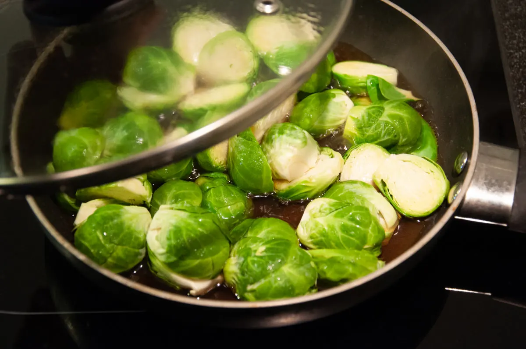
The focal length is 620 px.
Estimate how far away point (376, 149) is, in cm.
30.7
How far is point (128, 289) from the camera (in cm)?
24.1
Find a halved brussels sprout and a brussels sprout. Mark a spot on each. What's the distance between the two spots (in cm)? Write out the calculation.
Halved brussels sprout: pixel (187, 247), depth ≈ 25.9 cm
Brussels sprout: pixel (269, 262), depth ≈ 25.7 cm
Gap in the image plane ≈ 3.5 cm
Depth gap = 25.9 − 25.7 = 0.2 cm
Total distance = √(gap in the image plane² + depth gap²) = √(3.5² + 0.2²) = 3.5 cm
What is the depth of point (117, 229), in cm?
26.6
